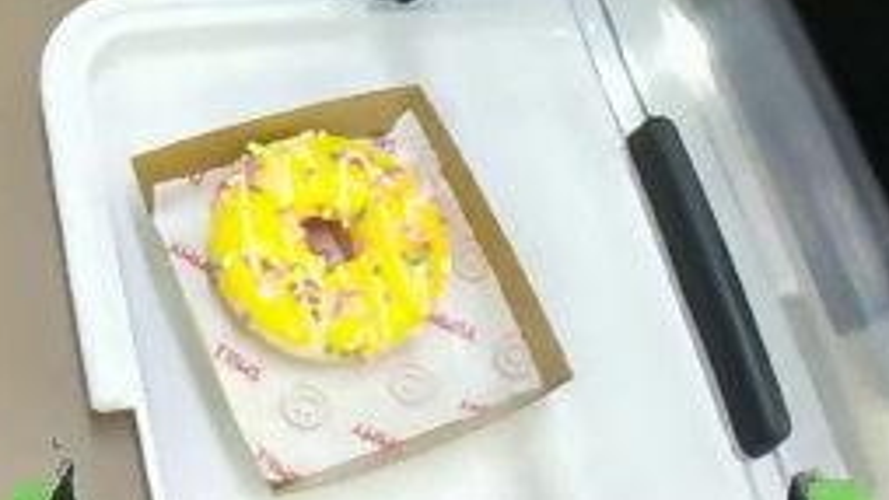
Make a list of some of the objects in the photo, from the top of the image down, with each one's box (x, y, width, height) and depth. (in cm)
1. cardboard donut box: [133, 84, 441, 406]; 46.7 cm
2. yellow frosted donut: [210, 133, 238, 227]; 48.9 cm

